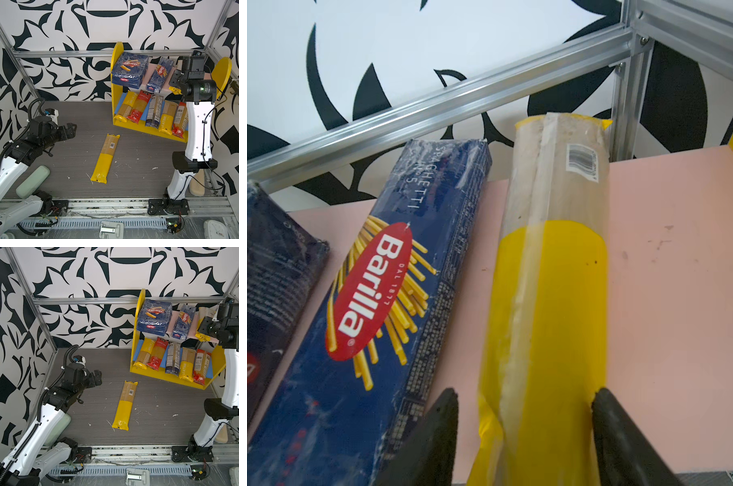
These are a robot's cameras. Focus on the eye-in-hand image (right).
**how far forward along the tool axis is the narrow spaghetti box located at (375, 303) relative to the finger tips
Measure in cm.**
6.2

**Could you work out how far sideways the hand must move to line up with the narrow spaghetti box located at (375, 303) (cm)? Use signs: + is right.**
-8.4

